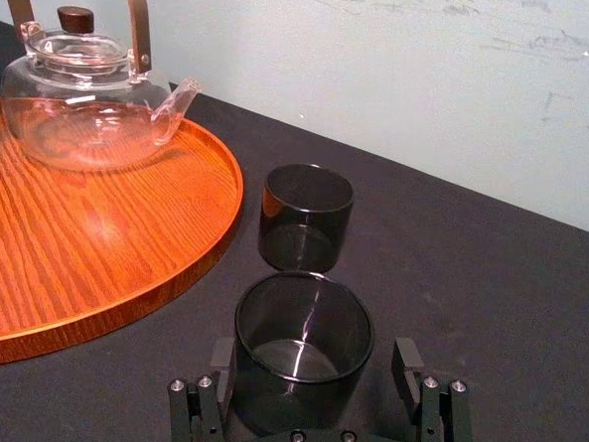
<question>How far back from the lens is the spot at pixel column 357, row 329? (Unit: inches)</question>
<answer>7.4 in</answer>
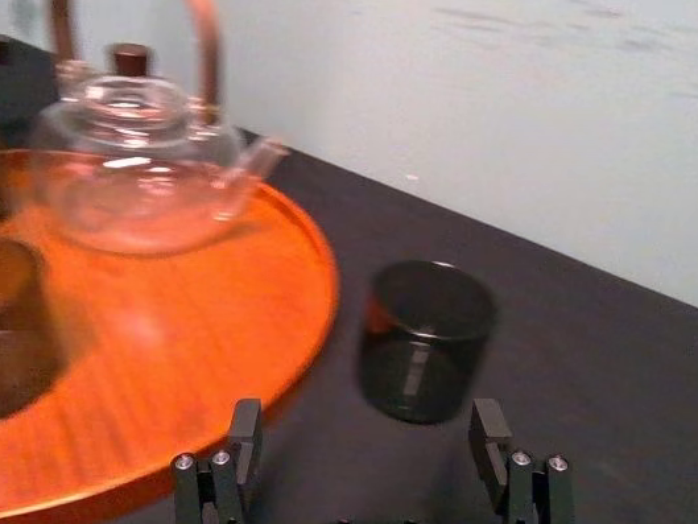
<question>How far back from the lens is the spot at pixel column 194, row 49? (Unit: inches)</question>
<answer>23.3 in</answer>
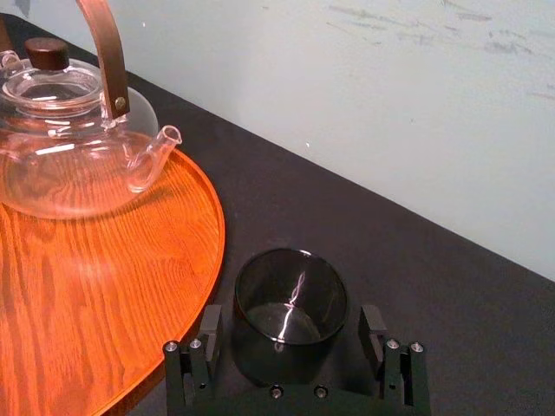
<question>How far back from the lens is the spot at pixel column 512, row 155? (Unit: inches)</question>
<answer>11.8 in</answer>
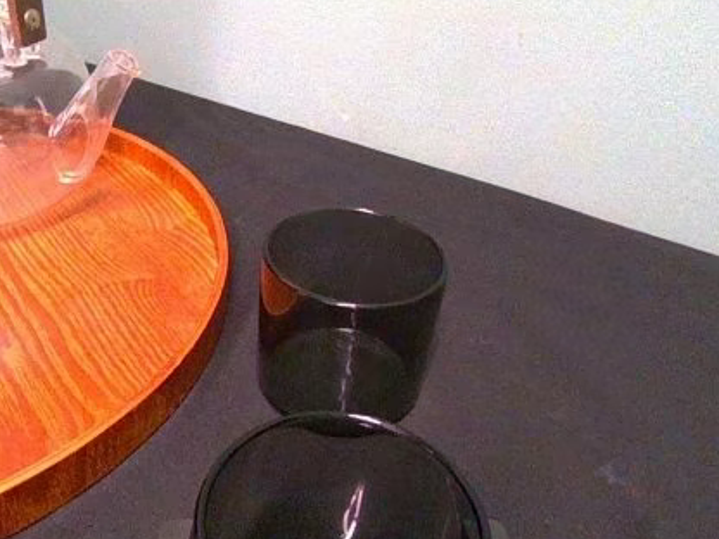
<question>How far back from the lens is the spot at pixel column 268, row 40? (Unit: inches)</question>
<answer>18.9 in</answer>
